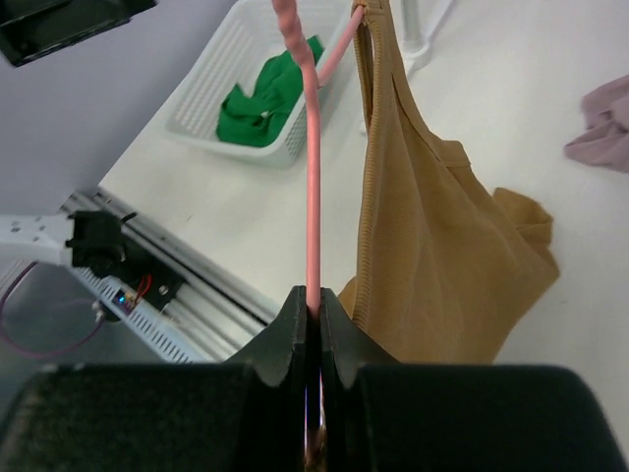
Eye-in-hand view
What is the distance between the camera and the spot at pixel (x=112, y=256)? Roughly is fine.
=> 23in.
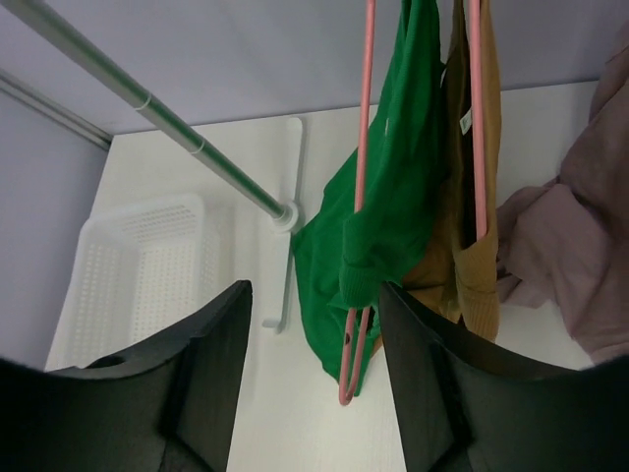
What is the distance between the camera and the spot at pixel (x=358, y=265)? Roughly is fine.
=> 8in.
